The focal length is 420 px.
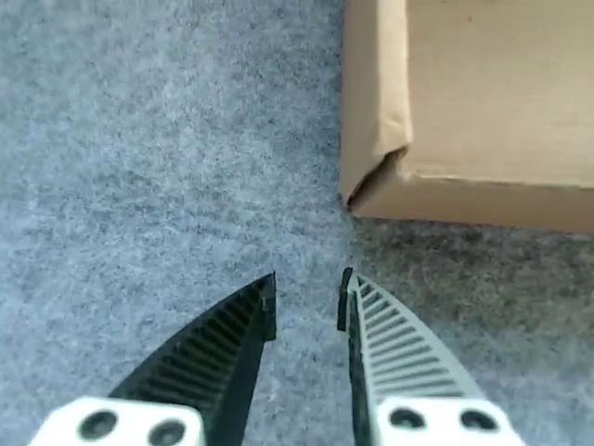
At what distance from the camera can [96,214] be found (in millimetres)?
142

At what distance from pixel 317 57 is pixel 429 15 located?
0.133ft

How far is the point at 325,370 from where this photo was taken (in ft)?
0.444

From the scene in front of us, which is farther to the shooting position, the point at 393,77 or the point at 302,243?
the point at 302,243

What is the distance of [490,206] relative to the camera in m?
0.106

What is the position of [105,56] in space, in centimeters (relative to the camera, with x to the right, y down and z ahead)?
(-6.8, -5.9, 14.9)

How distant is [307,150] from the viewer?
5.72 inches

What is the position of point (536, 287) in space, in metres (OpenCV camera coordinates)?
(0.080, 0.021, 0.140)

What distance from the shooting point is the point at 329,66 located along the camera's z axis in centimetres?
15.0

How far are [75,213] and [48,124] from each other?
33mm

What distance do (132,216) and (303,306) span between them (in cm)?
6.5

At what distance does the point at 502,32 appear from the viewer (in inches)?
5.62

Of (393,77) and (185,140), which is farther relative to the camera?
(185,140)

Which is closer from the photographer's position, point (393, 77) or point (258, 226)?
point (393, 77)

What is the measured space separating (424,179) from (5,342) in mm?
138

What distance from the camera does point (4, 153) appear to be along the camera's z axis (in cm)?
14.4

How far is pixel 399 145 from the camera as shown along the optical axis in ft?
0.261

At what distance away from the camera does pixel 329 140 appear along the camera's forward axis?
0.146 meters

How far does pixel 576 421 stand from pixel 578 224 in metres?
0.064

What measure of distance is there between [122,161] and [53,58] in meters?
0.046

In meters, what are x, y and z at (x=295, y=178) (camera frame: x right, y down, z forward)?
(0.000, -0.015, 0.144)
